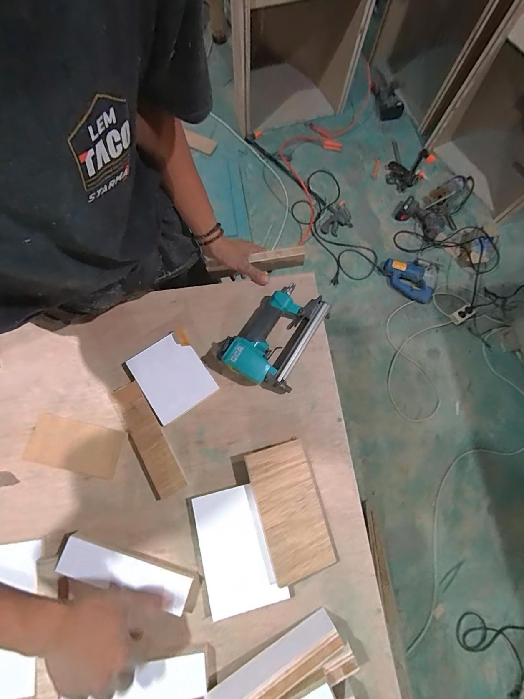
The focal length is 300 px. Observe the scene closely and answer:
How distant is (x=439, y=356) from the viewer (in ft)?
4.939

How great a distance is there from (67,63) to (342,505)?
0.600 m

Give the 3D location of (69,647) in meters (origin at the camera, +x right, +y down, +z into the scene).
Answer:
(-0.208, 0.320, 0.327)

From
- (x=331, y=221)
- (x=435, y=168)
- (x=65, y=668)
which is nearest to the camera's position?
(x=65, y=668)

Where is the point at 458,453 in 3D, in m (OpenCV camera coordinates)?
(0.855, 0.453, 1.325)

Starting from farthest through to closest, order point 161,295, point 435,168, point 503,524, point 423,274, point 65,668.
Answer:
point 435,168 > point 423,274 > point 503,524 > point 161,295 > point 65,668

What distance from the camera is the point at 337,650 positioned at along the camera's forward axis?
1.384 ft

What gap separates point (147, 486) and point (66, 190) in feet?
1.485

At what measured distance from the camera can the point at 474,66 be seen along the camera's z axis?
1897 mm

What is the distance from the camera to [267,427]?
540 mm

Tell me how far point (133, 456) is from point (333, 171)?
2.163 meters

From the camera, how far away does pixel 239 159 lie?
1.921 metres

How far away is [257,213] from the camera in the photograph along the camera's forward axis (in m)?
1.795

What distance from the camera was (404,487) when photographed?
1.344m

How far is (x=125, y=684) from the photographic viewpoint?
37.6cm

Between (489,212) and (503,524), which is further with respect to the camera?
(489,212)

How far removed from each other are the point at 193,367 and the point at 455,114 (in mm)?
2585

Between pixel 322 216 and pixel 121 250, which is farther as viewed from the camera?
pixel 322 216

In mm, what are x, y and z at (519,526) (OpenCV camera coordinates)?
(1063, 730, 1255)

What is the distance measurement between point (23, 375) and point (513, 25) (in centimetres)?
289.1

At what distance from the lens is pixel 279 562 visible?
463 mm

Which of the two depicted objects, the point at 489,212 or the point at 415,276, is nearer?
the point at 415,276

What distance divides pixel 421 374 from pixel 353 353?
0.335m
